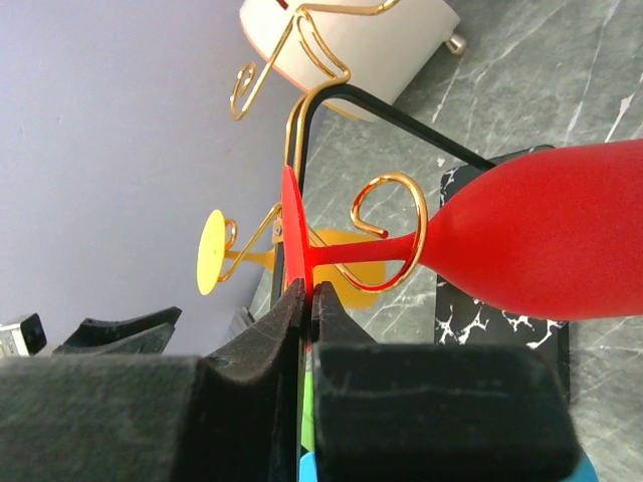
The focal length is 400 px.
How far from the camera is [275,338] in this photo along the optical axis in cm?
8.9

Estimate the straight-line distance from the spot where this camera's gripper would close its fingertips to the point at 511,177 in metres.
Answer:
0.088

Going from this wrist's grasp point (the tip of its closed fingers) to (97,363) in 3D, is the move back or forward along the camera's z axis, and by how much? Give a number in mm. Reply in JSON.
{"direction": "back", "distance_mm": 115}

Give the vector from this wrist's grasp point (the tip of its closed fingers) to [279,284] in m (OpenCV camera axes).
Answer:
(-0.029, 0.013, 0.105)

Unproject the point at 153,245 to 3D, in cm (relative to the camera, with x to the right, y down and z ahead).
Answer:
(-33.2, 1.4, 74.3)

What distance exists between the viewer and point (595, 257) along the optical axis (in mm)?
148

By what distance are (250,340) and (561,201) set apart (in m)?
0.128

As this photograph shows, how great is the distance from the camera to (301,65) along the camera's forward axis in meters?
0.458

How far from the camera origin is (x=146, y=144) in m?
0.667

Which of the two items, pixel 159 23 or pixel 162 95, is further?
pixel 162 95

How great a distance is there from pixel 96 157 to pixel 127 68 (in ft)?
0.489

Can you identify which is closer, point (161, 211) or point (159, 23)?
point (159, 23)

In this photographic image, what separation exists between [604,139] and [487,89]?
160 millimetres

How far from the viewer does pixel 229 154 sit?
2.449 ft

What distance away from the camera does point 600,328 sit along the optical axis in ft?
1.146

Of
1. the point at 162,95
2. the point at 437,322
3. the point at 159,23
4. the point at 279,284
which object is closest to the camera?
the point at 279,284

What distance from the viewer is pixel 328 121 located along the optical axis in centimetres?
76.1

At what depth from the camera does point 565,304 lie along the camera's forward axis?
0.520 ft

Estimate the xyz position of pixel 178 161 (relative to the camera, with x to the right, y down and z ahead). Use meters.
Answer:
(-0.269, -0.138, 0.704)

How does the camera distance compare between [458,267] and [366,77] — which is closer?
[458,267]

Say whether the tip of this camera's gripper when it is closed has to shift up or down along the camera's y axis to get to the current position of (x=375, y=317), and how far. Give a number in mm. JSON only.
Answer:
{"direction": "down", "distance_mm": 97}

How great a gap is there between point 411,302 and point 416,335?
4.3 cm

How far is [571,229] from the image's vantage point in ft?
0.483

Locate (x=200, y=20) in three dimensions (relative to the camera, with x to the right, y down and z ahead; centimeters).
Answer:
(-20.8, -35.3, 63.4)

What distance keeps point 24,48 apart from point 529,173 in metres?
0.676

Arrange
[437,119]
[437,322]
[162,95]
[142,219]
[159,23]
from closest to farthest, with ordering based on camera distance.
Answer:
[437,322] → [437,119] → [159,23] → [162,95] → [142,219]
